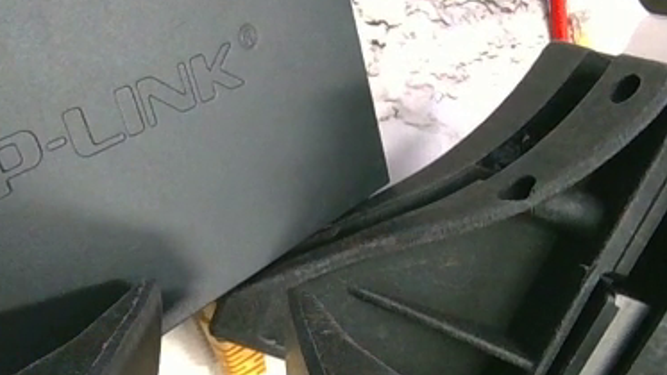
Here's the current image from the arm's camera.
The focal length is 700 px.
Q1. How far away does the small black TP-LINK switch at pixel (33, 84) sit from the point where this was shot?
A1. 12.9 cm

Q2. Hey, is the yellow plug at pixel (242, 359) within 10 cm of your fingertips right now?
A2. yes

Q3. lateral offset of the small black TP-LINK switch at pixel (33, 84) from the gripper fingers?
A3. 3.4 cm to the left

